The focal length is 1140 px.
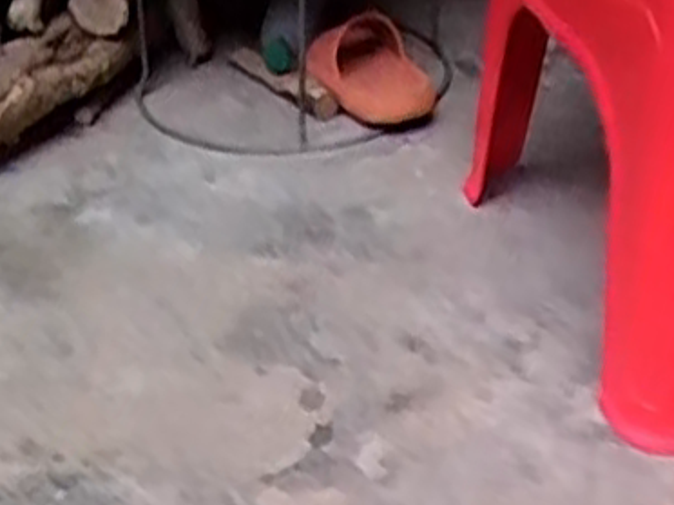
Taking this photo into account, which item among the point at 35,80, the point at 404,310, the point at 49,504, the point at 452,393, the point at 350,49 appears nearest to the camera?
the point at 49,504

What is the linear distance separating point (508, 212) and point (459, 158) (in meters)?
0.144

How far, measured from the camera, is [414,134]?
1.287 m

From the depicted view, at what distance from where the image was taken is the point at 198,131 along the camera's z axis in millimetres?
1297

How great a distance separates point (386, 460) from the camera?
32.36 inches

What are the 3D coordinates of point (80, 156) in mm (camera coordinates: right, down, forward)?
(-281, -105, 1256)

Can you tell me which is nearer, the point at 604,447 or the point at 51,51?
the point at 604,447

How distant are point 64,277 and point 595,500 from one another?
517mm

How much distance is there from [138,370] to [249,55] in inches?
22.87

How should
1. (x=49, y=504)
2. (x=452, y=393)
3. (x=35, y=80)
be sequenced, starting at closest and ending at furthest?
(x=49, y=504) < (x=452, y=393) < (x=35, y=80)

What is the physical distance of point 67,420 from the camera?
2.845 ft

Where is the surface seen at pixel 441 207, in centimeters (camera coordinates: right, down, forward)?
(10.4, -4.5, 113.6)

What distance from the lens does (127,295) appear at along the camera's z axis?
1014 mm

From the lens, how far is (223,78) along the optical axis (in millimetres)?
1360

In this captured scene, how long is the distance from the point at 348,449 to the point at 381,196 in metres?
0.327

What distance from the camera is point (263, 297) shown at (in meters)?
1.010

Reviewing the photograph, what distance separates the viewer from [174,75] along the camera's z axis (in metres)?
1.382

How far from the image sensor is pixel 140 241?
43.33 inches

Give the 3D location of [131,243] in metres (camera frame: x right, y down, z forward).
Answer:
(-0.197, -0.009, 1.097)

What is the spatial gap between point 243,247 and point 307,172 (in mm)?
126

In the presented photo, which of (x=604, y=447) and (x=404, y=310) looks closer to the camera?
(x=604, y=447)

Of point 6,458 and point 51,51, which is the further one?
point 51,51

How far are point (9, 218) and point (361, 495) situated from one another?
52.3cm
